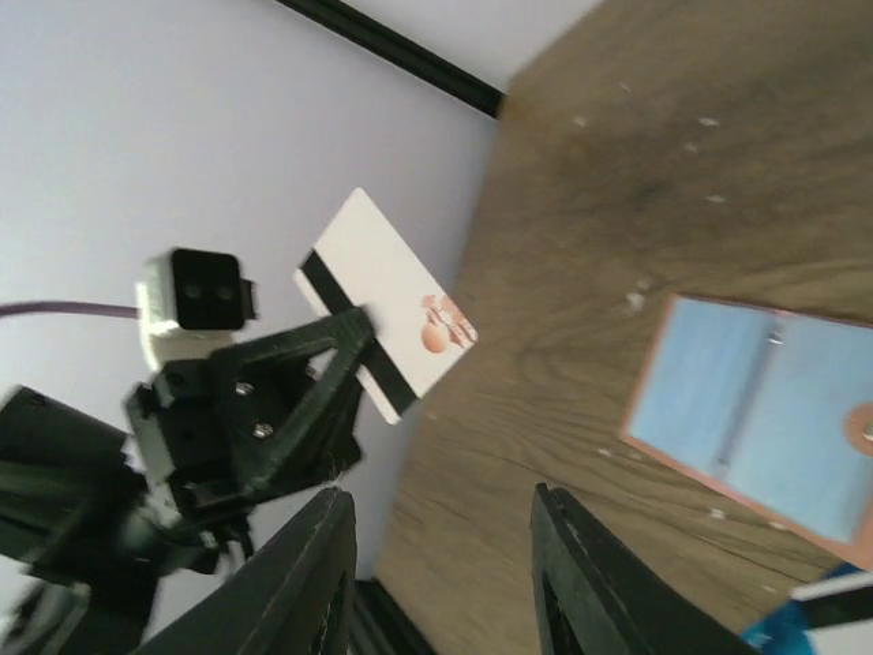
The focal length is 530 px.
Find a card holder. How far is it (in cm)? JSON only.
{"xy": [753, 401], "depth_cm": 28.4}
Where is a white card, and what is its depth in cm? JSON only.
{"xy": [362, 265], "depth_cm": 22.1}
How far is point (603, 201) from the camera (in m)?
0.470
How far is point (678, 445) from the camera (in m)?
0.321
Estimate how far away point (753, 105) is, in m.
0.352
